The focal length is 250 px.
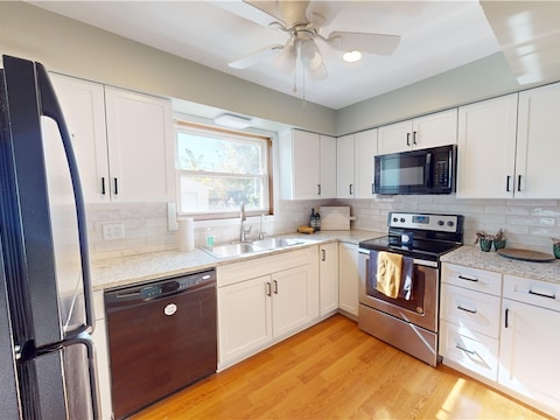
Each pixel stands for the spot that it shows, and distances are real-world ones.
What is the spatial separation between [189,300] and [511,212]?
253 centimetres

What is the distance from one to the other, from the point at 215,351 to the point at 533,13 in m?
2.50

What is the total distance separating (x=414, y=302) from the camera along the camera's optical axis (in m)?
1.87

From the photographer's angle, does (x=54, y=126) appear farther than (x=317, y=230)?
No

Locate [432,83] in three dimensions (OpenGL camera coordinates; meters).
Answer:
(1.32, 1.09, -2.00)

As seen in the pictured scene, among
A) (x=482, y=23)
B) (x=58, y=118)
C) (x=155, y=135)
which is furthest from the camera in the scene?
(x=155, y=135)

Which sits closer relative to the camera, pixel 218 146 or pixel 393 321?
pixel 393 321

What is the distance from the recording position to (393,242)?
224cm

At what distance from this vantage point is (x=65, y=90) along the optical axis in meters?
1.65

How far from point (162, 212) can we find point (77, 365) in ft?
5.63

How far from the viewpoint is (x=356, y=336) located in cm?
228

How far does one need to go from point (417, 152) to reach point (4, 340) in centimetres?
245

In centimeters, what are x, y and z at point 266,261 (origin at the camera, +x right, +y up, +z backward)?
(-8, -43, -212)

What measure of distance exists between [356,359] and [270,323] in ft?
2.50

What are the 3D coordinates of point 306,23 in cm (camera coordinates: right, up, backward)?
(14, 89, -121)

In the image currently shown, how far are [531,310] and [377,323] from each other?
1.15 meters

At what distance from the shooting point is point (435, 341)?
69.5 inches

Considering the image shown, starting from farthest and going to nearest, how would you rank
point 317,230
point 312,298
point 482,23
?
point 317,230, point 312,298, point 482,23

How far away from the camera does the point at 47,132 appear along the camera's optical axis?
63 centimetres

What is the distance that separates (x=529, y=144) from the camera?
1.51 m

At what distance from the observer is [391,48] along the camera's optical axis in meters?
1.28

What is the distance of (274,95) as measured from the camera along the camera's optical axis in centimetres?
245

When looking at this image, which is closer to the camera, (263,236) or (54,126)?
(54,126)
